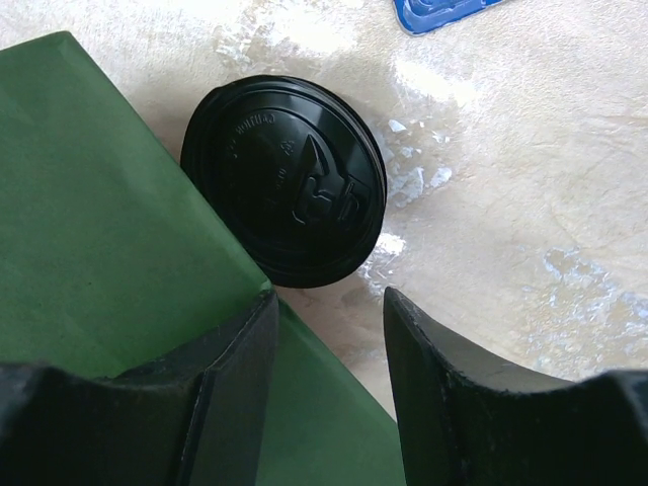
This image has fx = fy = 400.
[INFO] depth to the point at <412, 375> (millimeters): 95
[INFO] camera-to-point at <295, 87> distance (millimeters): 153
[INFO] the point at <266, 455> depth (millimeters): 150
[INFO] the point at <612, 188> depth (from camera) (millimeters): 190
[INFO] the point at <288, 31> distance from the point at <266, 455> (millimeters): 174
